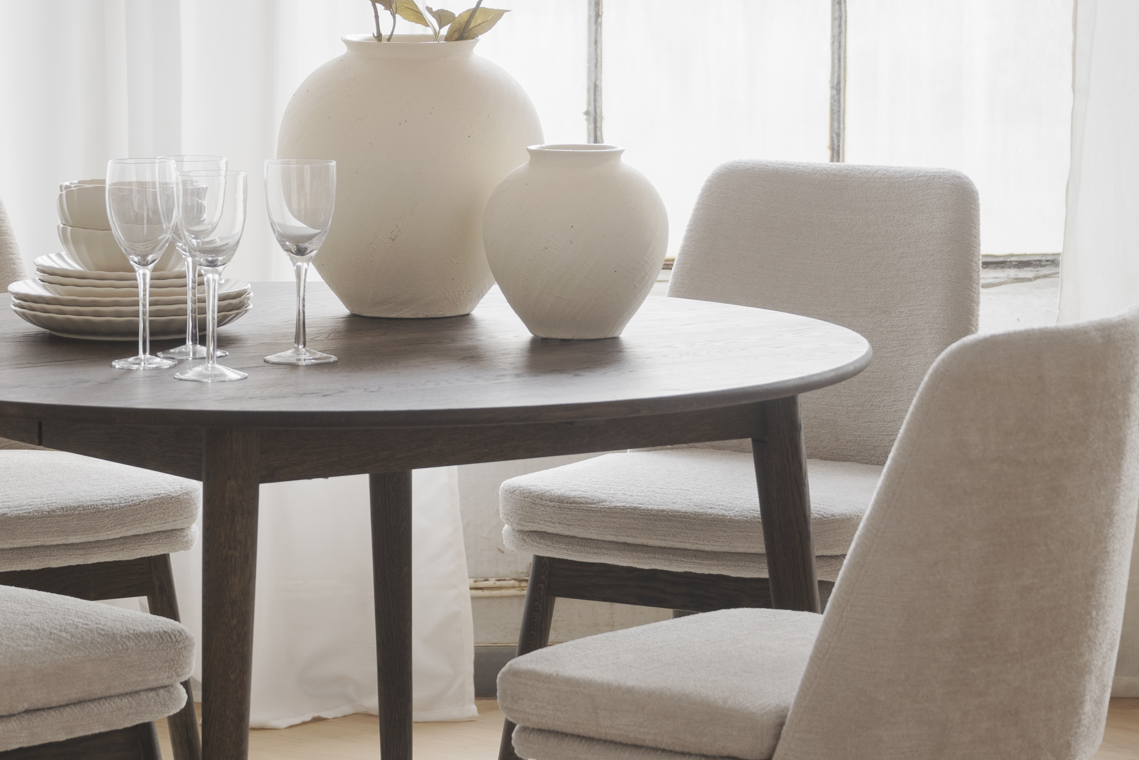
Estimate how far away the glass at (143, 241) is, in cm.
522.5
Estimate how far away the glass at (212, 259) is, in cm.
511.3
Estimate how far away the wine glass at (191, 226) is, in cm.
535.2
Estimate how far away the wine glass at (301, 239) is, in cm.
525.3
